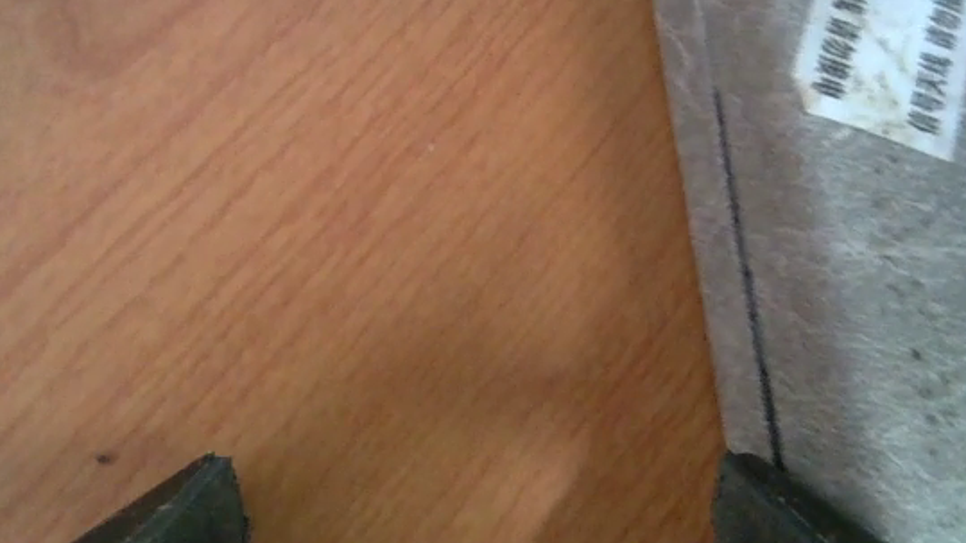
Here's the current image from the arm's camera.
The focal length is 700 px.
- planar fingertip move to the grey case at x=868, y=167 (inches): 2 to the right, 2 up
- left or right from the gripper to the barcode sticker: right
